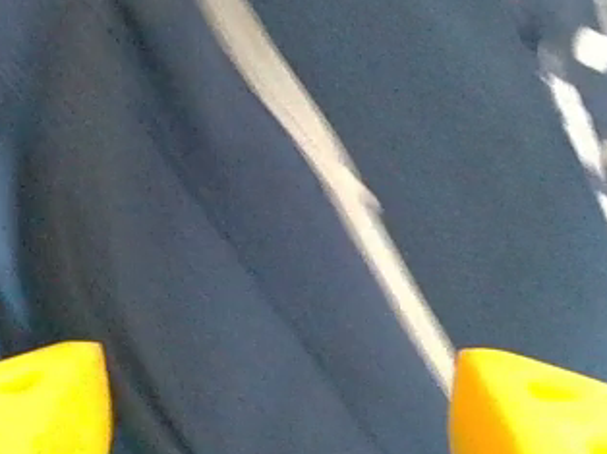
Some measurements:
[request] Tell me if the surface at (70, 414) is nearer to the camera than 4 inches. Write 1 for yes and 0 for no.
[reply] 1
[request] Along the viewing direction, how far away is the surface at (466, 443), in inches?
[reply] 3.6 inches or so.
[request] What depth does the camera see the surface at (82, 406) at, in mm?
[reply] Looks like 85 millimetres.
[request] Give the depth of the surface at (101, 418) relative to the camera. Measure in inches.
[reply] That's 3.7 inches.
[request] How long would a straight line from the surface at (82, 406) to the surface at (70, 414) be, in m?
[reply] My estimate is 0.005 metres.
